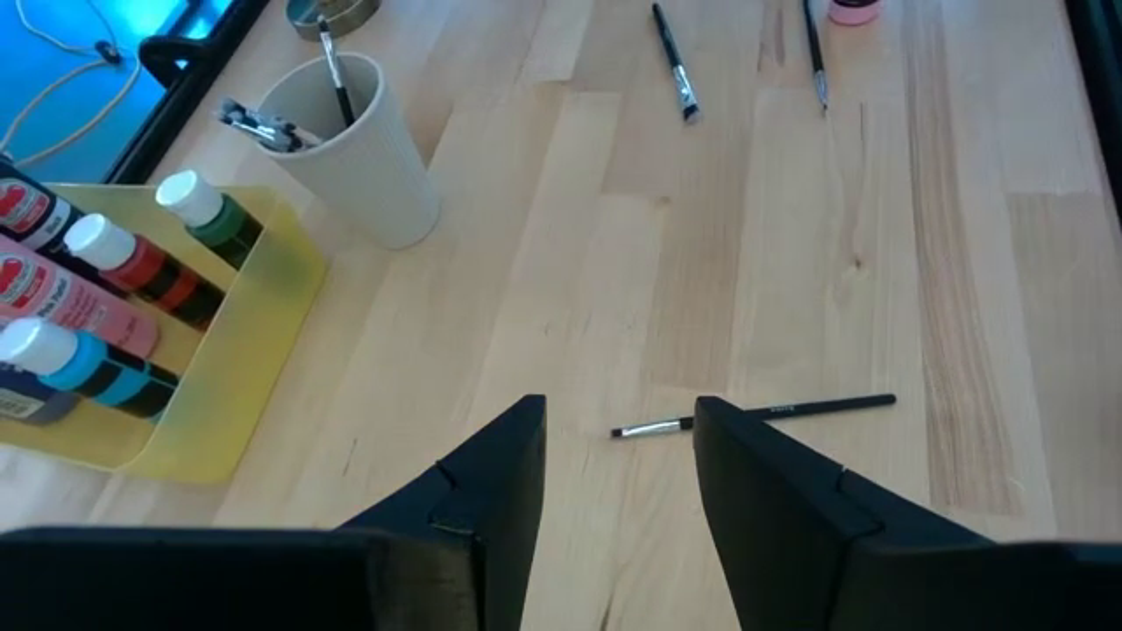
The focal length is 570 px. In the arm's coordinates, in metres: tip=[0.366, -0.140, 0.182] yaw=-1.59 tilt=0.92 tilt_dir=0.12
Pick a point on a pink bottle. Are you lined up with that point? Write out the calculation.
Pink bottle: at (44, 291)
Going straight down, the gripper lands at: (663, 567)
Offset right in the picture ~ -0.352 m
Offset up in the picture ~ 0.151 m
Picture right, in the arm's axes = (cos(yaw), sin(yaw)) = (cos(-1.59), sin(-1.59)) = (-0.019, -1.000)
Picture up, in the arm's axes = (-sin(yaw), cos(yaw)) = (1.000, -0.019)
Move = offset right * picture right + offset up * picture up = -0.352 * (-0.019, -1.000) + 0.151 * (1.000, -0.019) = (0.158, 0.349) m
New position = tip + move = (0.366, -0.140) + (0.158, 0.349) = (0.524, 0.209) m
Length of the move = sqrt(0.158**2 + 0.349**2) = 0.383 m
Lined up (within 0.02 m)? 0.383 >= 0.02, so no
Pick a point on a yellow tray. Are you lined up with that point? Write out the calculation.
Yellow tray: at (228, 361)
Going straight down, the gripper lands at: (663, 567)
Offset right in the picture ~ -0.238 m
Offset up in the picture ~ 0.110 m
Picture right, in the arm's axes = (cos(yaw), sin(yaw)) = (cos(-1.59), sin(-1.59)) = (-0.019, -1.000)
Picture up, in the arm's axes = (-sin(yaw), cos(yaw)) = (1.000, -0.019)
Move = offset right * picture right + offset up * picture up = -0.238 * (-0.019, -1.000) + 0.110 * (1.000, -0.019) = (0.115, 0.236) m
New position = tip + move = (0.366, -0.140) + (0.115, 0.236) = (0.481, 0.096) m
Length of the move = sqrt(0.115**2 + 0.236**2) = 0.263 m
Lined up (within 0.02 m)? 0.263 >= 0.02, so no
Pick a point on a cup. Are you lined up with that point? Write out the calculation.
Cup: at (363, 172)
Going straight down, the gripper lands at: (663, 567)
Offset right in the picture ~ -0.150 m
Offset up in the picture ~ 0.204 m
Picture right, in the arm's axes = (cos(yaw), sin(yaw)) = (cos(-1.59), sin(-1.59)) = (-0.019, -1.000)
Picture up, in the arm's axes = (-sin(yaw), cos(yaw)) = (1.000, -0.019)
Move = offset right * picture right + offset up * picture up = -0.150 * (-0.019, -1.000) + 0.204 * (1.000, -0.019) = (0.207, 0.146) m
New position = tip + move = (0.366, -0.140) + (0.207, 0.146) = (0.573, 0.006) m
Length of the move = sqrt(0.207**2 + 0.146**2) = 0.253 m
Lined up (within 0.02 m)? 0.253 >= 0.02, so no
